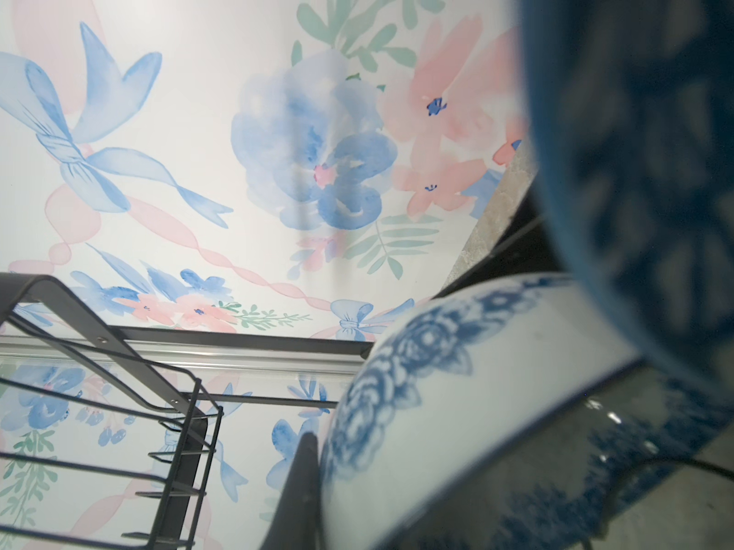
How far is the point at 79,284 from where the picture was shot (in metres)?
0.395

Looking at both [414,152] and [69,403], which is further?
[69,403]

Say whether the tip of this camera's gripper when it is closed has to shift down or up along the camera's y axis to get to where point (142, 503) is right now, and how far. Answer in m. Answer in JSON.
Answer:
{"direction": "down", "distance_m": 0.281}

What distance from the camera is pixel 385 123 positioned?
0.232 meters

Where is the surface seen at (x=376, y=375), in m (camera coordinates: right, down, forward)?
(0.002, 0.023, 0.076)

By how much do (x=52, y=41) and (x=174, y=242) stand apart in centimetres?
19.0

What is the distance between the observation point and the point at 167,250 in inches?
13.53

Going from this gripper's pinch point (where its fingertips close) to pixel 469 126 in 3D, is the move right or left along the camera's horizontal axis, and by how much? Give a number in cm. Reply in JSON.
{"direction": "right", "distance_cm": 8.6}

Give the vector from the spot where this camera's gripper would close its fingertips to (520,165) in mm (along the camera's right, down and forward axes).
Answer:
(116, -120, 131)

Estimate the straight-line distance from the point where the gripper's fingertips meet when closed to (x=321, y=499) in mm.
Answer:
29

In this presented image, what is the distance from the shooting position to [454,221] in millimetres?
311

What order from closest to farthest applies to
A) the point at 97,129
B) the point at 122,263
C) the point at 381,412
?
the point at 381,412, the point at 97,129, the point at 122,263

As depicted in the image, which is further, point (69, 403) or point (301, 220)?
point (69, 403)

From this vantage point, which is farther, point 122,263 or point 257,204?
point 122,263

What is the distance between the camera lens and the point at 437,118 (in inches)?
9.09

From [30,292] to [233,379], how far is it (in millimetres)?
504

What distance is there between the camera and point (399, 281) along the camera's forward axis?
390 millimetres

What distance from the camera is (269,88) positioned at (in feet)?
0.686

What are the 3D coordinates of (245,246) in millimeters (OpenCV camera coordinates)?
(-142, -30, 340)

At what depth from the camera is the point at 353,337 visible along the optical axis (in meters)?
0.520

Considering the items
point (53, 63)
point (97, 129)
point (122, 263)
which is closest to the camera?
point (53, 63)

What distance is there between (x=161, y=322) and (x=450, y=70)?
52.4 centimetres

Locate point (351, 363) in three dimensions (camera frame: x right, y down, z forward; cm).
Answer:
(-3.3, 15.5, 57.6)

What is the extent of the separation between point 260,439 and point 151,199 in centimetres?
40.6

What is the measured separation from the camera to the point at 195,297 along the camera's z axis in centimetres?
42.3

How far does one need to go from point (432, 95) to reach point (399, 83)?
24mm

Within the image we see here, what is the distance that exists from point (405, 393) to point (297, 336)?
18.85 inches
